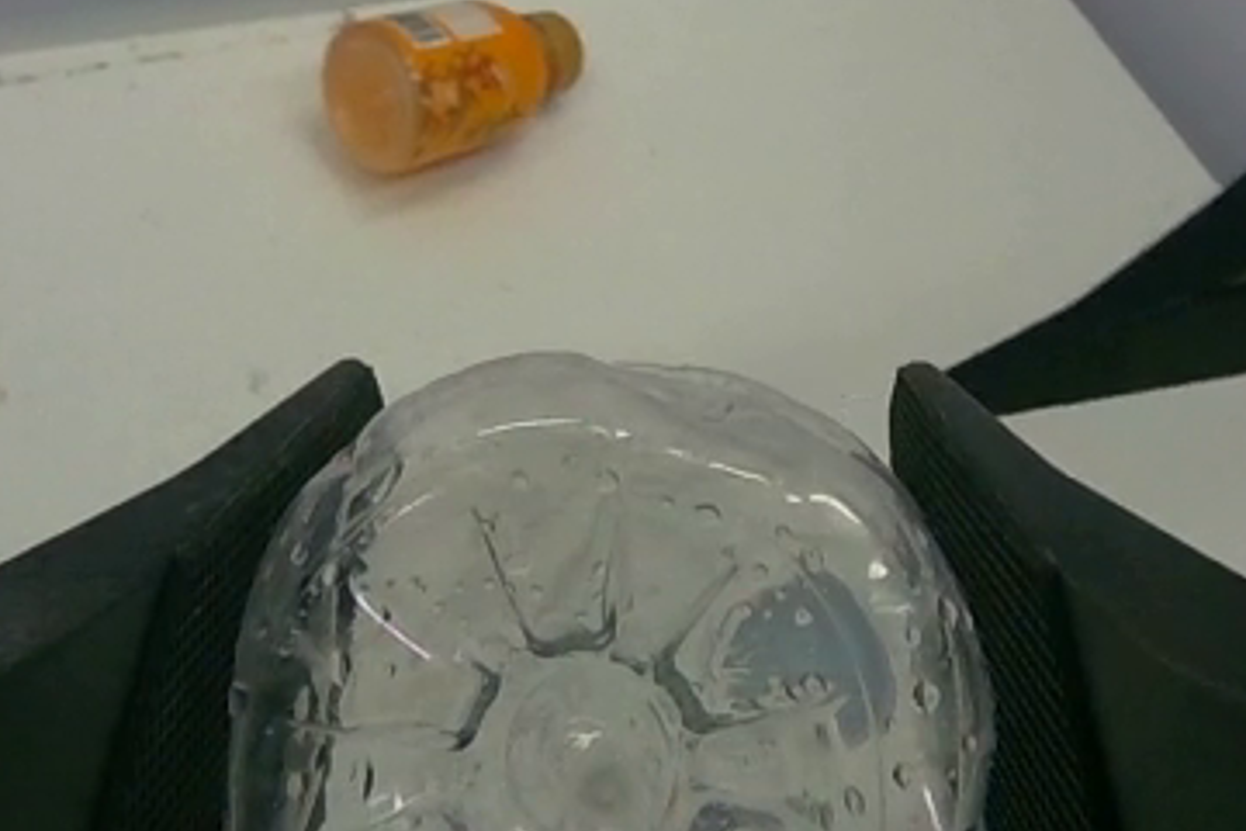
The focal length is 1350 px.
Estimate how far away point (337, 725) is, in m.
0.10
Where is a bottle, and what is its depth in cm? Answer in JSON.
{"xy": [417, 81], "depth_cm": 53.6}
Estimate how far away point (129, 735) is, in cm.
8.2
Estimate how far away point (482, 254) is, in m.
0.58
